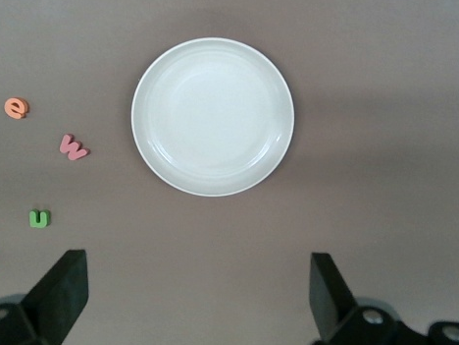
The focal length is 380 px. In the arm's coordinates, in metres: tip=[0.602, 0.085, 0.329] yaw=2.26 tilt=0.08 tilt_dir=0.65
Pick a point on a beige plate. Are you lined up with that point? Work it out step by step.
Beige plate: at (213, 116)
Where the gripper would land: (216, 119)
Error right in the picture ≈ -0.004 m
Error up in the picture ≈ 0.005 m
Picture right, in the arm's axes = (cos(yaw), sin(yaw)) = (cos(2.26), sin(2.26)) = (-0.636, 0.772)
Picture up, in the arm's axes = (-sin(yaw), cos(yaw)) = (-0.772, -0.636)
Move = error right × picture right + error up × picture up = -0.004 × (-0.636, 0.772) + 0.005 × (-0.772, -0.636) = (-0.001, -0.006) m
Goal = tip + move = (0.602, 0.085) + (-0.001, -0.006) = (0.601, 0.079) m
Length of the move = √((-0.001)² + (-0.006)²) = 0.006 m
Lined up (within 0.02 m)? 0.006 < 0.02, so yes
